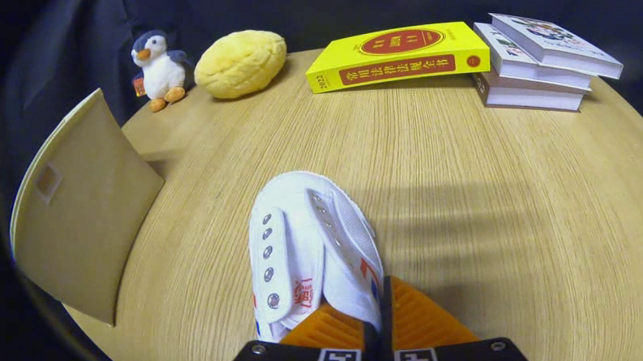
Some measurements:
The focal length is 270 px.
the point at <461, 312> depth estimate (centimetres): 15
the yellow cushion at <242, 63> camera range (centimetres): 39
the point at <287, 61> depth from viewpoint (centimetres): 51
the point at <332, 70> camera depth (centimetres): 35
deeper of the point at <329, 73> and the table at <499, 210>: point at <329, 73>
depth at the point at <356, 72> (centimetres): 34
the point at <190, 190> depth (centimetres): 31
